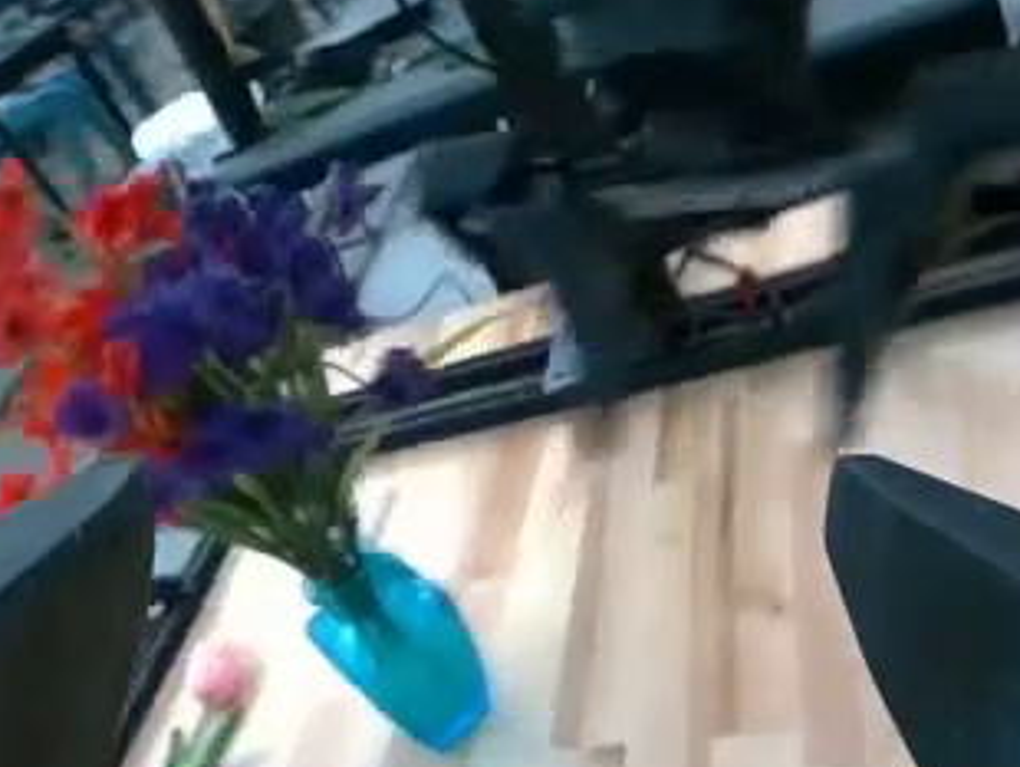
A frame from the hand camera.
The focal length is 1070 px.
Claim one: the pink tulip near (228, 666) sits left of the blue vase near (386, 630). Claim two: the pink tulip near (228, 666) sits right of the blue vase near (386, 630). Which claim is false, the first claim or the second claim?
The second claim
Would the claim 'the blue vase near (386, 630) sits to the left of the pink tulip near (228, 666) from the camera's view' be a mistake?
Yes
